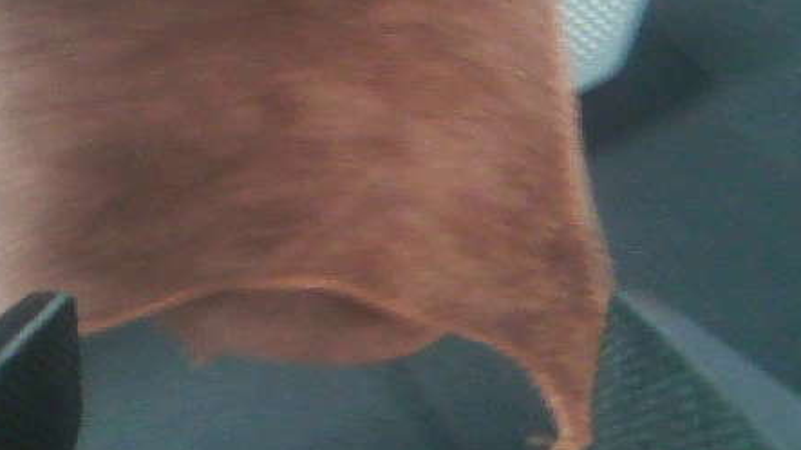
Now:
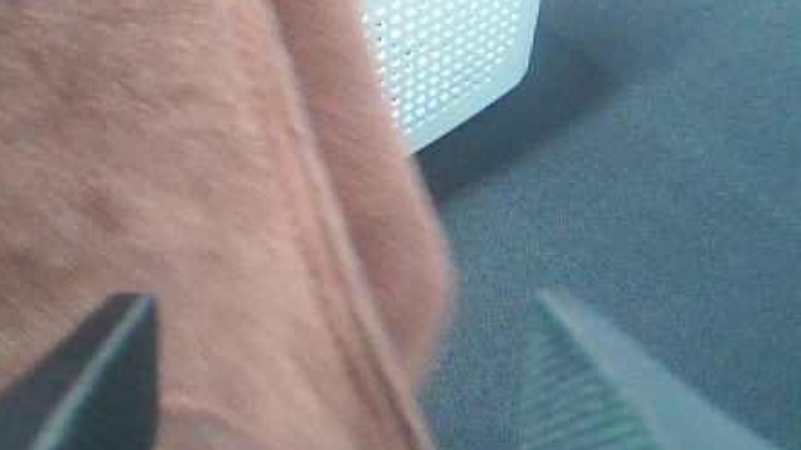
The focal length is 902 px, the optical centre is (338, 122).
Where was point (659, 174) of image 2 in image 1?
[745, 178]
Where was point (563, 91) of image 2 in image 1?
[656, 85]
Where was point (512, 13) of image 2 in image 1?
[617, 2]
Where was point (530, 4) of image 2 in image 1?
out of view
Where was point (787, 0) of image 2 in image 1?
out of view
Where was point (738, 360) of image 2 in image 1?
out of view
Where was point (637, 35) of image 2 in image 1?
[739, 38]
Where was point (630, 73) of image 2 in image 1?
[727, 75]
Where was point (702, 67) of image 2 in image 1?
out of view
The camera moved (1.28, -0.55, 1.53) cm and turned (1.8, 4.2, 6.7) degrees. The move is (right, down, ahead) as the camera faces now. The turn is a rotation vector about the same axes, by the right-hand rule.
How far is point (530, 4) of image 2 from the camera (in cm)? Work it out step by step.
In image 1: out of view, so can't triangulate
Estimated depth: about 47.6 cm
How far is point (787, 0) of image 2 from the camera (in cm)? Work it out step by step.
In image 1: out of view, so can't triangulate
Estimated depth: about 58.8 cm
